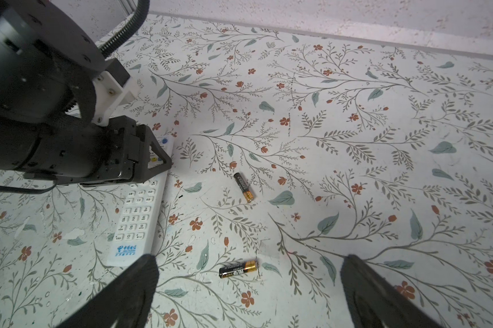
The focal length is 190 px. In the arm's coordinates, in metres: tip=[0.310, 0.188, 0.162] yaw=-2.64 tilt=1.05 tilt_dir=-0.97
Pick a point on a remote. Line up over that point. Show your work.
Remote: at (136, 224)
Where the gripper would land: (270, 278)
Error right in the picture ≈ -0.174 m
Error up in the picture ≈ 0.059 m
Picture right, in the arm's axes = (cos(yaw), sin(yaw)) = (cos(-2.64), sin(-2.64)) = (-0.877, -0.481)
Picture up, in the arm's axes = (-sin(yaw), cos(yaw)) = (0.481, -0.877)
Move = error right · picture right + error up · picture up = -0.174 · (-0.877, -0.481) + 0.059 · (0.481, -0.877) = (0.181, 0.032) m
New position = tip + move = (0.310, 0.188) + (0.181, 0.032) = (0.491, 0.220) m
Distance to move = √(0.181² + 0.032²) = 0.184 m
Lined up before the move (within 0.02 m)? 0.184 ≥ 0.02, so no
